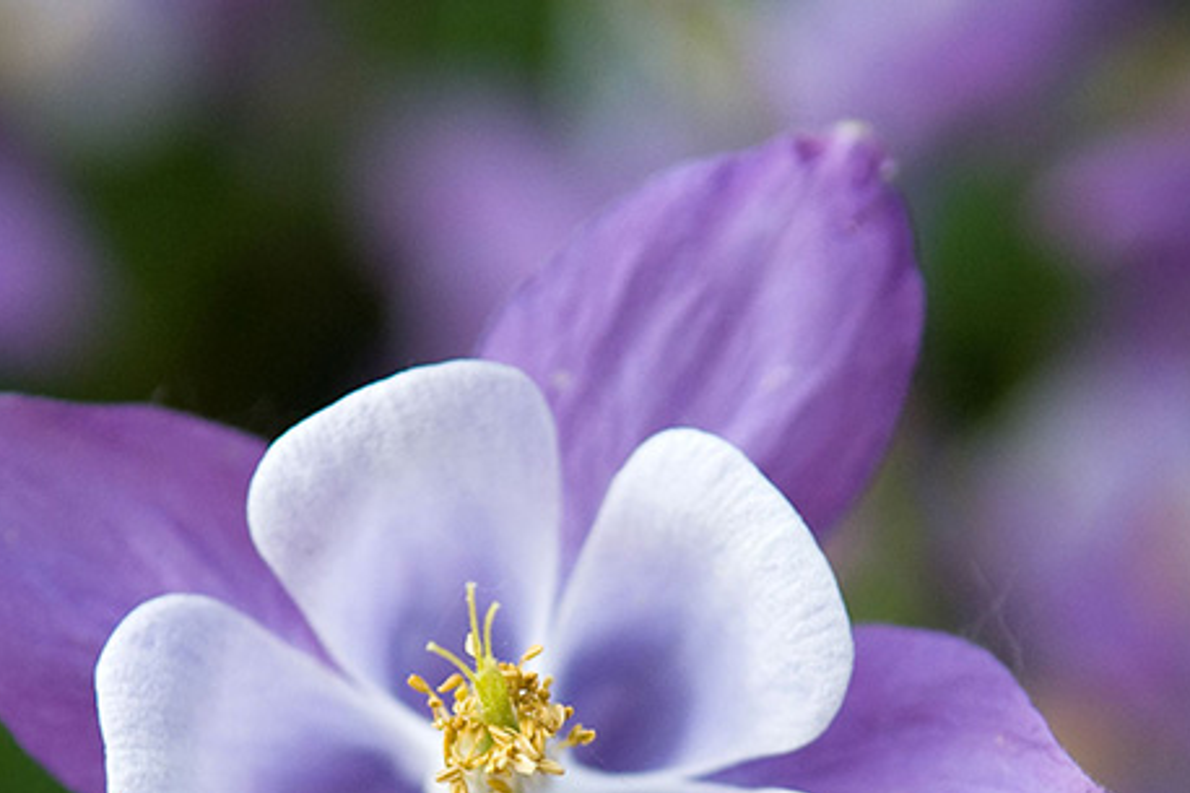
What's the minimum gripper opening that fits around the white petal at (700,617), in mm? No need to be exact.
14
